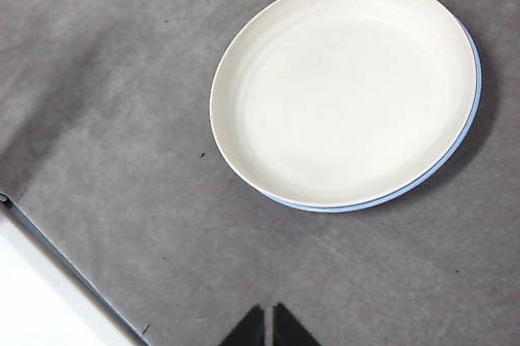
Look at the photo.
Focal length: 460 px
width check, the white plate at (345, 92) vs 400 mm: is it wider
No.

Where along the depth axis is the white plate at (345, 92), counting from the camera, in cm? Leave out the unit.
38.3

